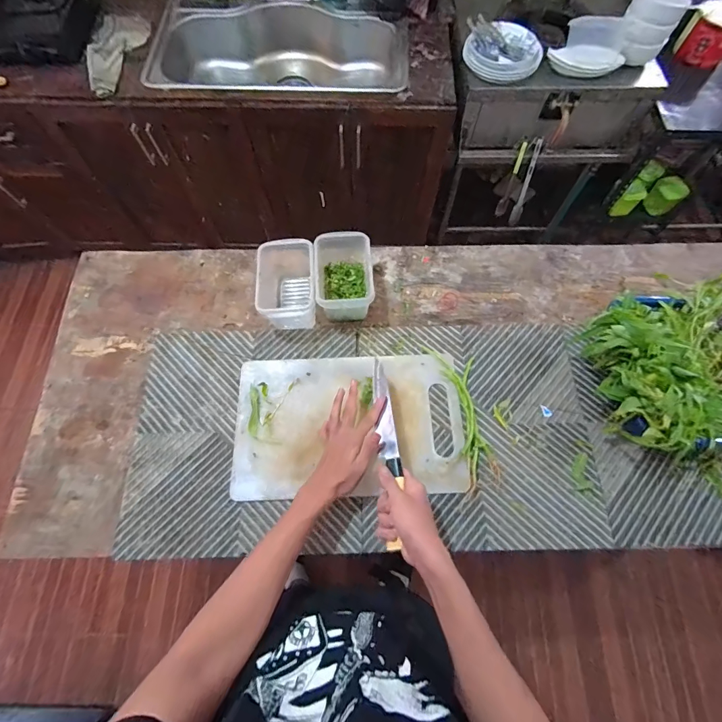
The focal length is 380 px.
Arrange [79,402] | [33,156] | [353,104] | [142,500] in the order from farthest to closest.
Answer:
[33,156]
[353,104]
[79,402]
[142,500]

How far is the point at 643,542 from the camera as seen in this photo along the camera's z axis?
59.9 cm

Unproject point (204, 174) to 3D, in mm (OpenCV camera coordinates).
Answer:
(-592, -704, 1430)

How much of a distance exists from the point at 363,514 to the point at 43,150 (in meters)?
1.718

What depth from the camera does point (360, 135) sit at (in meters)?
1.237

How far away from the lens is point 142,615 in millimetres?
1391

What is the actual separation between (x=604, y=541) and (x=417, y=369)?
0.404 metres

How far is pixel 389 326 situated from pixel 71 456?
0.624 meters

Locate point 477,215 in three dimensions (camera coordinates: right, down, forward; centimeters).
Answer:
(52.5, -65.6, 170.9)

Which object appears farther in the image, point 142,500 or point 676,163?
point 676,163

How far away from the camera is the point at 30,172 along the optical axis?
1.438 m

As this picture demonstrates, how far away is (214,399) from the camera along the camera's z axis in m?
0.703

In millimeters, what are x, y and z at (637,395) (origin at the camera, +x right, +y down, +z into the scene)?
(413, 52, 567)

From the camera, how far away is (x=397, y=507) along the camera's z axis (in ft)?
1.658

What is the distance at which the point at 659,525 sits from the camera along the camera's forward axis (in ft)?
2.011

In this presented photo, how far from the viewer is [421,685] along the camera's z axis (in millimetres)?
388

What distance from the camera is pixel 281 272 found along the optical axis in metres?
0.805

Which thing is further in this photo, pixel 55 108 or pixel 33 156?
pixel 33 156

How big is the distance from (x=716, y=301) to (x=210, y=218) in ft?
5.434

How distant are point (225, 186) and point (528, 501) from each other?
4.901 feet

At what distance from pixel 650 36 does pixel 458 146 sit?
1.839 ft

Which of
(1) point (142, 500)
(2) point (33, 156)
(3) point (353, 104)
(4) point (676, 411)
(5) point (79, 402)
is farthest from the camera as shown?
(2) point (33, 156)

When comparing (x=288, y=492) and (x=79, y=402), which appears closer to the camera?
(x=288, y=492)
